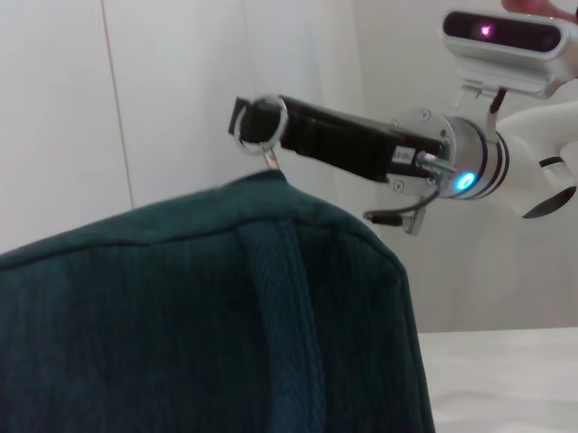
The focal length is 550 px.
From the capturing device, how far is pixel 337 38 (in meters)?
1.386

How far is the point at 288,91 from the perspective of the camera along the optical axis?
1.072 m

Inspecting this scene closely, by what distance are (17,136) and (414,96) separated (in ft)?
3.875

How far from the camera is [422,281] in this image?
152.6 centimetres

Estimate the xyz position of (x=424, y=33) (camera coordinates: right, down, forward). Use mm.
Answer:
(375, -494, 1476)

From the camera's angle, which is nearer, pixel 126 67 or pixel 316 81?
pixel 126 67

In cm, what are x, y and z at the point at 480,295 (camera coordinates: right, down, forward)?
(52.5, 20.5, 147.7)

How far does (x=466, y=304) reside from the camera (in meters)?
1.491

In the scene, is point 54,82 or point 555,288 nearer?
point 54,82

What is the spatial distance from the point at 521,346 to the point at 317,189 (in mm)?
530

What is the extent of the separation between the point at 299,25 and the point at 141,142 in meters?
0.631

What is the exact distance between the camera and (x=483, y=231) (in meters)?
1.460

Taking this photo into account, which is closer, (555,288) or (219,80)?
(219,80)

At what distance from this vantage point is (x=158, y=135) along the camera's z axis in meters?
0.690

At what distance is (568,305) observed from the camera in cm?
140.7

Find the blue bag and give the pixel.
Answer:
(181, 317)

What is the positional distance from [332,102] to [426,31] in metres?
0.388

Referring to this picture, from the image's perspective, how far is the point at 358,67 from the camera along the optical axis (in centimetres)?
153.4
